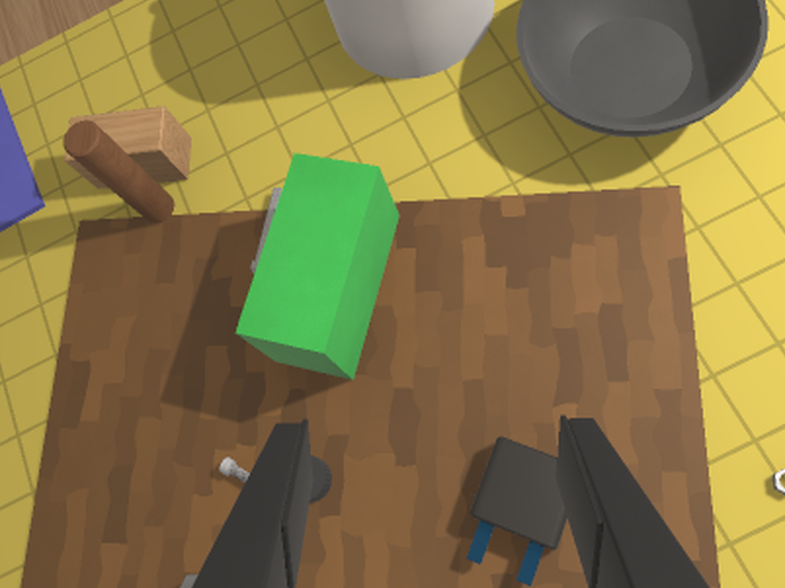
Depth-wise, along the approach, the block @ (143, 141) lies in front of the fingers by 9.7 in.
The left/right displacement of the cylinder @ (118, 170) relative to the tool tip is 5.6 in left.
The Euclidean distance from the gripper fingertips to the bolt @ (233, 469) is 8.2 in.
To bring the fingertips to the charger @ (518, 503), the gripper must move 1.7 in right, 4.2 in down and 4.5 in forward.
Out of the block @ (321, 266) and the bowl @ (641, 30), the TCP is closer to the block.
